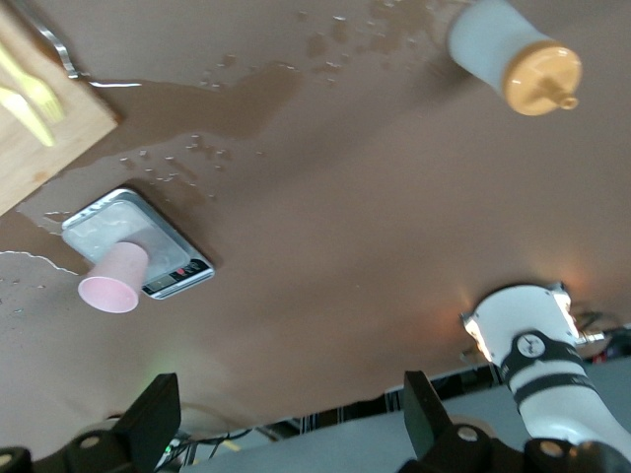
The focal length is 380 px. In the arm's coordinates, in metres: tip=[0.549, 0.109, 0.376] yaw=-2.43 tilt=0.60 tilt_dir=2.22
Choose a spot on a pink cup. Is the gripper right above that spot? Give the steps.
Pink cup: pixel (110, 288)
Spot straight below the gripper: (318, 78)
Gap right in the image: about -0.278 m
Gap up in the image: about -0.233 m
Image right, in the arm's axes = (cos(yaw), sin(yaw)) = (cos(-2.43), sin(-2.43)) = (-0.757, -0.653)
Image up, in the arm's axes = (-sin(yaw), cos(yaw)) = (0.653, -0.757)
Move = gap right * image right + gap up * image up = -0.278 * (-0.757, -0.653) + (-0.233) * (0.653, -0.757) = (0.058, 0.358) m
New position = tip + move = (0.549, 0.109) + (0.058, 0.358) = (0.607, 0.467) m
Length of the move = sqrt(0.058^2 + 0.358^2) = 0.363 m
Lined up (within 0.02 m)? 0.363 >= 0.02, so no
